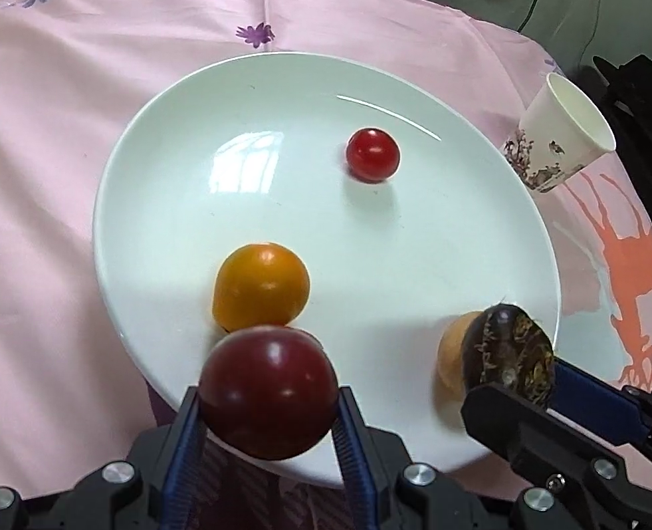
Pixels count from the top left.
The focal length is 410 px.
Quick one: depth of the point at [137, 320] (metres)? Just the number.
0.145

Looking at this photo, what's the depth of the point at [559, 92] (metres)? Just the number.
0.264

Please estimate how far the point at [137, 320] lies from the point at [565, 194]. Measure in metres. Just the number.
0.347

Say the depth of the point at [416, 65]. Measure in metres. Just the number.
0.328

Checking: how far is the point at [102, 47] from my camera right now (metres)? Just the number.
0.232

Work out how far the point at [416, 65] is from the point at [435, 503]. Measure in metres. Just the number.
0.348

